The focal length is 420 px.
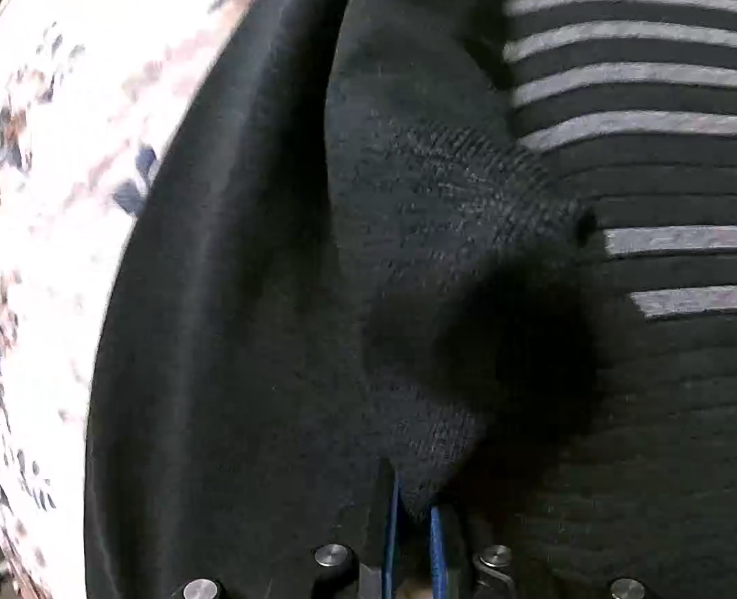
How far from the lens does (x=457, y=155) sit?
10.4 cm

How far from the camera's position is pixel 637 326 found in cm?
11.5

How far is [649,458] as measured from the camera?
0.110m

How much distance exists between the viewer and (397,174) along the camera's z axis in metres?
0.107

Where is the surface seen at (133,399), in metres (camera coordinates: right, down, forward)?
(-0.109, 0.041, 0.170)

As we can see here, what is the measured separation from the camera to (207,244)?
6.34 inches

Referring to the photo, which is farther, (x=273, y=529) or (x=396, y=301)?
(x=273, y=529)

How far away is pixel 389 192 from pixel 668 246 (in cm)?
9.3

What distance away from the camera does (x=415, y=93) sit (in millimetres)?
113

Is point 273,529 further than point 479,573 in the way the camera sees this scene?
Yes

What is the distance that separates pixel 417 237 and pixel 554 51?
9.9 centimetres

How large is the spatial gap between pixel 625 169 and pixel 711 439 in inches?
3.80

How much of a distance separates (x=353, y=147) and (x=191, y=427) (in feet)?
0.409

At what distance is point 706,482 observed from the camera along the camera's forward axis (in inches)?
3.94

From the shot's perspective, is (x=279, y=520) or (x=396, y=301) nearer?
(x=396, y=301)

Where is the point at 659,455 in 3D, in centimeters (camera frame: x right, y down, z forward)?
(9.5, 4.9, 10.8)

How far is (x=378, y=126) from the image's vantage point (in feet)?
0.362

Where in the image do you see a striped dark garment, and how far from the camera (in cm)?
[726,206], 10.6 cm
